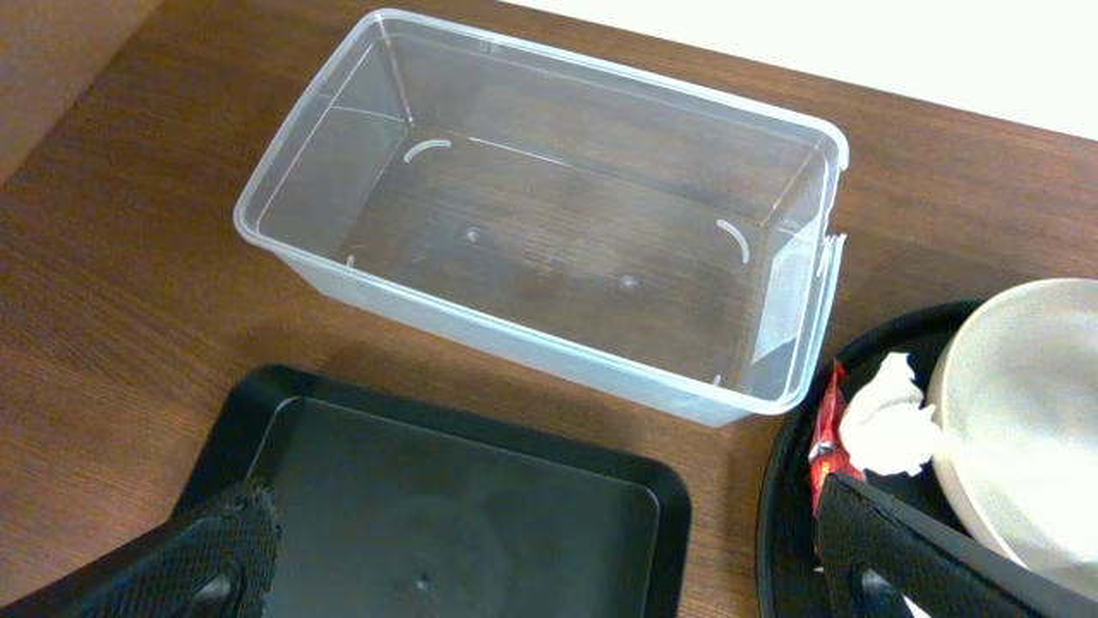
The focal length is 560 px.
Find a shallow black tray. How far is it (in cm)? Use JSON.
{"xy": [458, 515], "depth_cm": 33.0}
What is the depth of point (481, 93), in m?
0.401
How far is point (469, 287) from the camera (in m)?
0.393
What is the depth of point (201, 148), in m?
0.441
